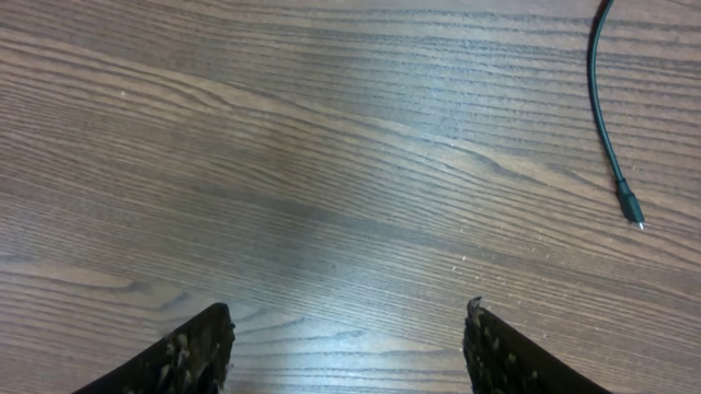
How far is the fingertip position from the small black plug seen at column 631, row 209?
269 mm.

